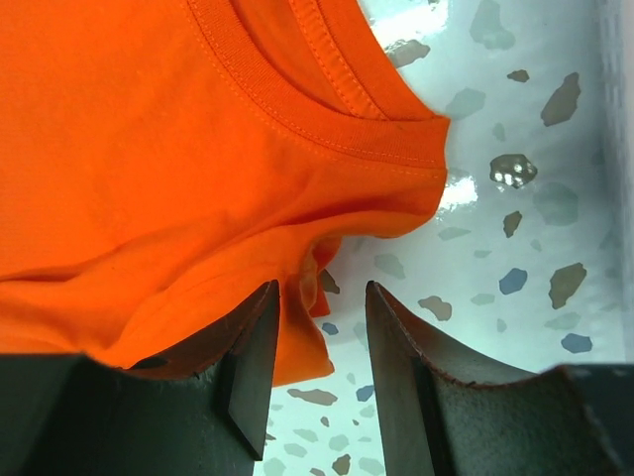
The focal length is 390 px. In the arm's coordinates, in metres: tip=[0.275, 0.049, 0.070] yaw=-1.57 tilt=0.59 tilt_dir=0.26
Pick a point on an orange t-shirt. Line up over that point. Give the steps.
Orange t-shirt: pixel (196, 148)
Spot straight below the gripper: (341, 244)
Error right in the picture ≈ -0.072 m
Error up in the picture ≈ 0.049 m
Picture right, in the arm's axes = (cos(yaw), sin(yaw)) = (cos(-1.57), sin(-1.57)) = (0.001, -1.000)
Picture up, in the arm's axes = (-sin(yaw), cos(yaw)) = (1.000, 0.001)
Move = error right · picture right + error up · picture up = -0.072 · (0.001, -1.000) + 0.049 · (1.000, 0.001) = (0.049, 0.072) m
Goal = tip + move = (0.275, 0.049) + (0.049, 0.072) = (0.324, 0.121) m
Length of the move = √(0.049² + 0.072²) = 0.087 m
Lined up before the move (within 0.02 m)? 0.087 ≥ 0.02, so no
